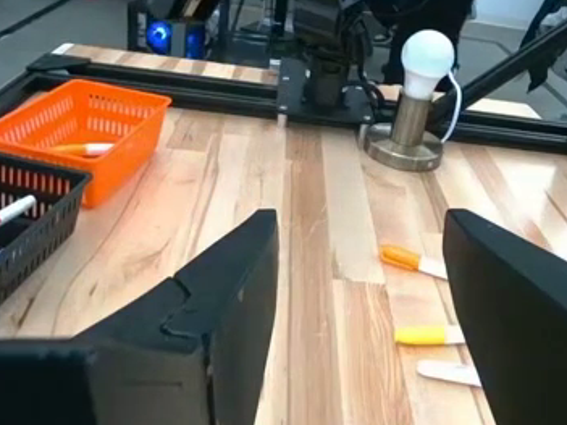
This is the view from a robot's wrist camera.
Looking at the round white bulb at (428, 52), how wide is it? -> It measures about 5 cm.
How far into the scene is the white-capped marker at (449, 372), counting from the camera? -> Maybe 35 cm.
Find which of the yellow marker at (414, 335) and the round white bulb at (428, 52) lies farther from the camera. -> That's the round white bulb.
